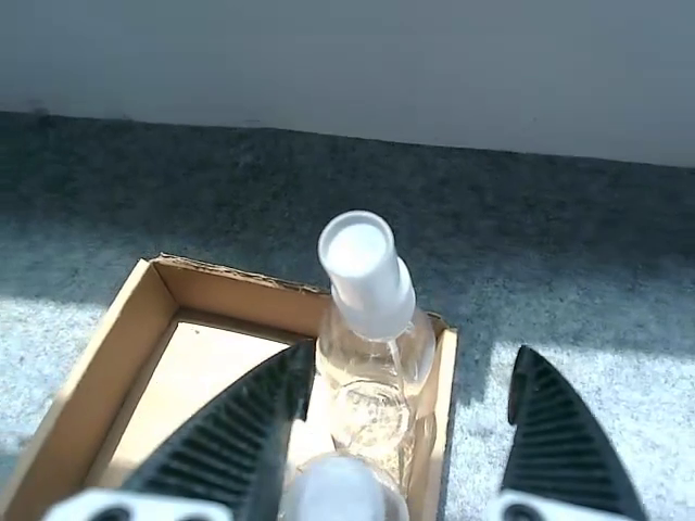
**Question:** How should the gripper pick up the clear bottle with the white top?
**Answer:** Grip it gently around its sides and keep it upright so that it doesn't get crushed or tip over.

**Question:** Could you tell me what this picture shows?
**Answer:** A robot gripper's dark ridged fingers reach toward an open cardboard box holding clear bottles with white tops, on a speckled grey surface partly lit by sunlight.

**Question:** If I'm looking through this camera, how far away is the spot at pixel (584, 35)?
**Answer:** About 274 mm.

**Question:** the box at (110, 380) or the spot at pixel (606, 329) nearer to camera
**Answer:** The box at (110, 380).

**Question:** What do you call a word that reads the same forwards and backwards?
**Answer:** It is called a palindrome.

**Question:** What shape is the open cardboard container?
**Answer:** Rectangular

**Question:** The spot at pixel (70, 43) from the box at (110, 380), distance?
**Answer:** About 223 mm.

